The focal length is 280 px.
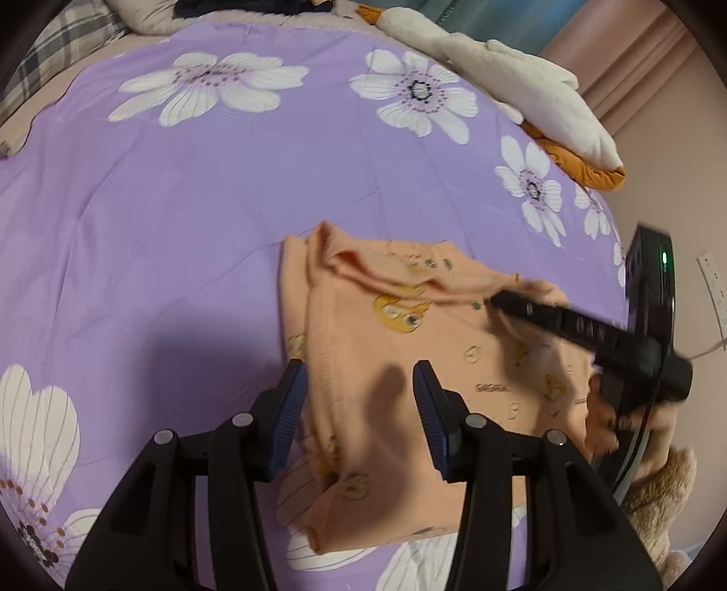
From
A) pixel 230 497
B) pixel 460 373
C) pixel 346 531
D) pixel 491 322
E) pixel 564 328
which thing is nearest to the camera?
pixel 230 497

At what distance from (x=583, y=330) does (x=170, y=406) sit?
228 millimetres

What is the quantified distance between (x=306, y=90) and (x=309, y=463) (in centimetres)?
38.9

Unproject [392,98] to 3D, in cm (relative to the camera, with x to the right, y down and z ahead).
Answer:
(4.3, -30.5, 34.9)

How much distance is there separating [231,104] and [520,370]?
1.230ft

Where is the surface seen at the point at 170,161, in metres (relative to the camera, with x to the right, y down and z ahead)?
(-0.154, -0.108, 0.163)

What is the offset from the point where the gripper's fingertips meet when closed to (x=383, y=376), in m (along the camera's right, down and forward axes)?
(0.010, 0.007, 0.015)

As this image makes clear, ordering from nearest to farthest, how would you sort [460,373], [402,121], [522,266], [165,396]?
1. [165,396]
2. [460,373]
3. [522,266]
4. [402,121]

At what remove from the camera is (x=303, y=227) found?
192 mm

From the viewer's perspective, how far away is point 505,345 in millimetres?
200

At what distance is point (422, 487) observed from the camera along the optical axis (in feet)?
0.370

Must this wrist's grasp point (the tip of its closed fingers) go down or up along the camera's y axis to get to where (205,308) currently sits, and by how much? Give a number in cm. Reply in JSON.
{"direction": "up", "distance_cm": 2.9}

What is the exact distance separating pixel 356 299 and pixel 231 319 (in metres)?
0.073

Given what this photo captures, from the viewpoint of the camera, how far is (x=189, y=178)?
0.165 metres

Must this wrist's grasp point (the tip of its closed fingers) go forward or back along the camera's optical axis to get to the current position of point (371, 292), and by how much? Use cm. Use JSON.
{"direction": "forward", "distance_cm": 3.9}

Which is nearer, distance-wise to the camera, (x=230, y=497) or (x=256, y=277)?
(x=230, y=497)

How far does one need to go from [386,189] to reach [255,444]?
239 millimetres

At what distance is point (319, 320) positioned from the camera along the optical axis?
0.146 m

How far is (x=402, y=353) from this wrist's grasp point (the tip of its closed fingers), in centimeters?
3.7

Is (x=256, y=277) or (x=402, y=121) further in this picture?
(x=402, y=121)

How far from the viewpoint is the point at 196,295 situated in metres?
0.139

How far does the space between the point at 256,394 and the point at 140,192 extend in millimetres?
165

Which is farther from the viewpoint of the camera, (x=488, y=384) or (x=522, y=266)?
(x=522, y=266)

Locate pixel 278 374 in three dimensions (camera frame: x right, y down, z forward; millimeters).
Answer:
(-46, 42, 143)

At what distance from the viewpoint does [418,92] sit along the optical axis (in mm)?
367

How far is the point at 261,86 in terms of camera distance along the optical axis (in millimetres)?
251

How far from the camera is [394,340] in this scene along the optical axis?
6.36 inches
